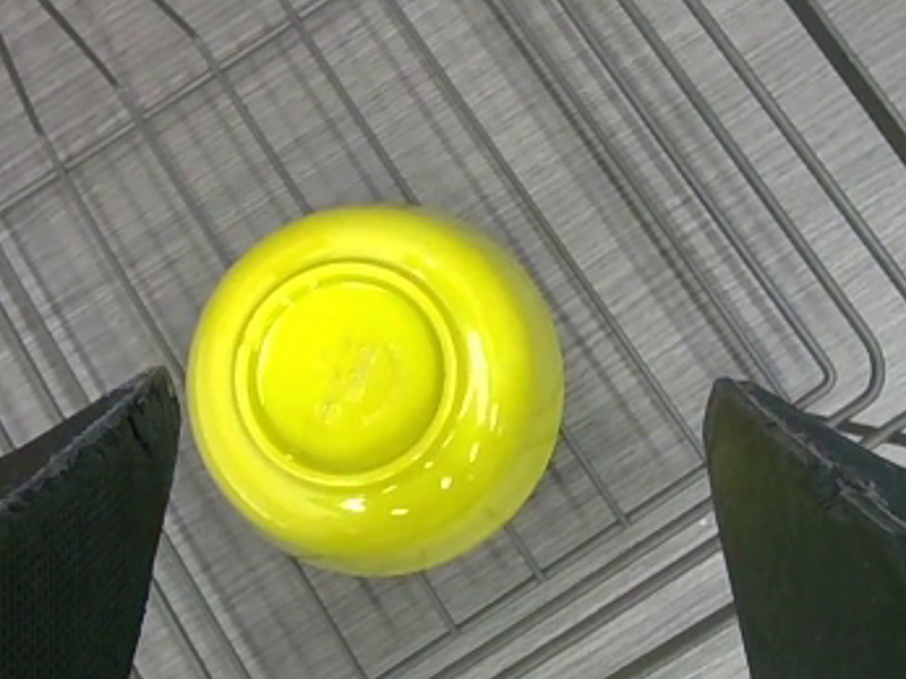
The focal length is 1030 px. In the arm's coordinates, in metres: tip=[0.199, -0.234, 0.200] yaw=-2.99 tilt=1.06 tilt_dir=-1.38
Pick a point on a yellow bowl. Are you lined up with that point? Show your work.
Yellow bowl: at (377, 374)
Going straight down, the gripper lands at: (491, 429)
Error right in the picture ≈ -0.029 m
Error up in the picture ≈ 0.014 m
Picture right, in the arm's axes = (cos(yaw), sin(yaw)) = (cos(-2.99), sin(-2.99)) = (-0.989, -0.151)
Picture up, in the arm's axes = (-sin(yaw), cos(yaw)) = (0.151, -0.989)
Move = error right * picture right + error up * picture up = -0.029 * (-0.989, -0.151) + 0.014 * (0.151, -0.989) = (0.031, -0.009) m
New position = tip + move = (0.199, -0.234) + (0.031, -0.009) = (0.230, -0.243) m
Length of the move = sqrt(0.031^2 + (-0.009)^2) = 0.032 m
Lined up (within 0.02 m)? 0.032 >= 0.02, so no
